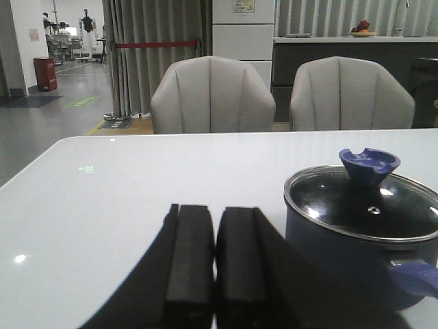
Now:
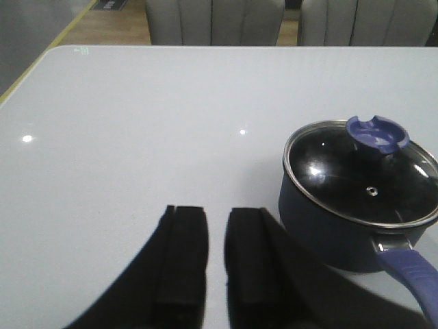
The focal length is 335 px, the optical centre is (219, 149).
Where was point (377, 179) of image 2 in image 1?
[378, 202]
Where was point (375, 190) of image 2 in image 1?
[377, 209]
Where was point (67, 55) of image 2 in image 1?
[77, 142]
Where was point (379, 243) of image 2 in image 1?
[391, 260]
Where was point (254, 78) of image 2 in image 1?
[252, 154]
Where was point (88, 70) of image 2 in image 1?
[96, 153]
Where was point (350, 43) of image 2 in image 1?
hidden
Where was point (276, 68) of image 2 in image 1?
[272, 147]
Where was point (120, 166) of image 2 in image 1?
[121, 225]
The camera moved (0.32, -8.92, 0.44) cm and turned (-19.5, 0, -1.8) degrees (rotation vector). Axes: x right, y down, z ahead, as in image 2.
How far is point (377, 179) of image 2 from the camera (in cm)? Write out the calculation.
In image 1: (378, 202)
Lens distortion: small
Corrected for the turn = (378, 202) rotated by (19.5, 0, 1.8) degrees = (378, 92)
Shift in y = 92 − 179 = -87 px
Pixels from centre = 92 − 149 = -57 px
Depth = (focal length × move down − pixels from centre × move ahead) ÷ shift = (335 × (-8.92) − (-57) × 0.44) ÷ (-87) = (-2988.2 − (-25.08)) ÷ (-87) = -2963.12 ÷ (-87) = 34.1 cm
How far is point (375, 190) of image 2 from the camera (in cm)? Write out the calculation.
In image 1: (377, 209)
Lens distortion: small
Corrected for the turn = (377, 209) rotated by (19.5, 0, 1.8) degrees = (376, 99)
Shift in y = 99 − 190 = -91 px
Pixels from centre = 99 − 149 = -50 px
Depth = (focal length × move down − pixels from centre × move ahead) ÷ shift = (335 × (-8.92) − (-50) × 0.44) ÷ (-91) = (-2988.2 − (-22)) ÷ (-91) = -2966.2 ÷ (-91) = 32.6 cm
